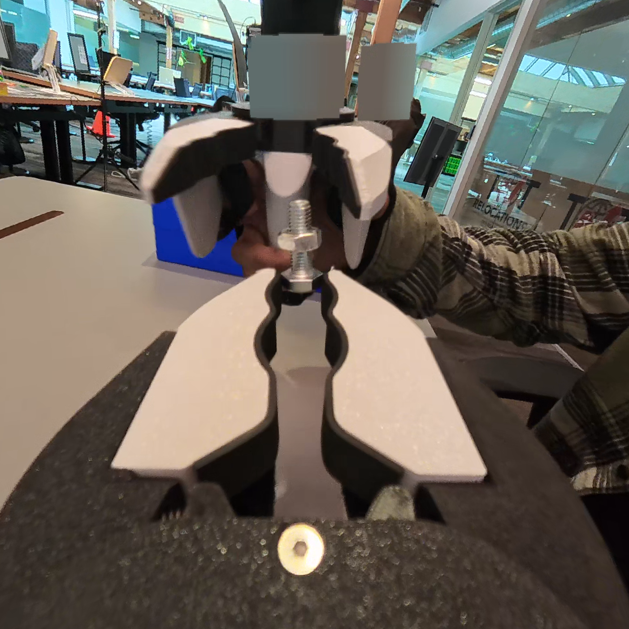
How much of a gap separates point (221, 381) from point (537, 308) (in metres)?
0.41

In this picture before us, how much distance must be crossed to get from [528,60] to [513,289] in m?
4.68

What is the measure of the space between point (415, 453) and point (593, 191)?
156.49 inches

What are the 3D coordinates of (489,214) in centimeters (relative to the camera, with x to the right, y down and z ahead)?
(190.5, -109.1, 396.0)

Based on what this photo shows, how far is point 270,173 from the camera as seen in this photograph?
203 mm

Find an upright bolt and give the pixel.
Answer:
(299, 239)

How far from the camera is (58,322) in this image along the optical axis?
1.109ft

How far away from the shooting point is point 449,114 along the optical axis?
4656mm

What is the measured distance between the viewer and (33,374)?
0.914ft

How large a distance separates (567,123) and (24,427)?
4.48 meters

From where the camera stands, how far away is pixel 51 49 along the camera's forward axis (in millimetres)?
2278

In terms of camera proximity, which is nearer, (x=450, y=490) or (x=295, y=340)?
(x=450, y=490)

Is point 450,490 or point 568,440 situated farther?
point 568,440

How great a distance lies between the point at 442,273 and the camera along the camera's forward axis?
0.35m

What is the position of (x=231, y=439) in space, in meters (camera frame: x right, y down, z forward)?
(-0.016, 0.023, 0.068)

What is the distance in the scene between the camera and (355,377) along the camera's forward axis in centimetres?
8.3

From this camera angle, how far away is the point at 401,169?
3.04m
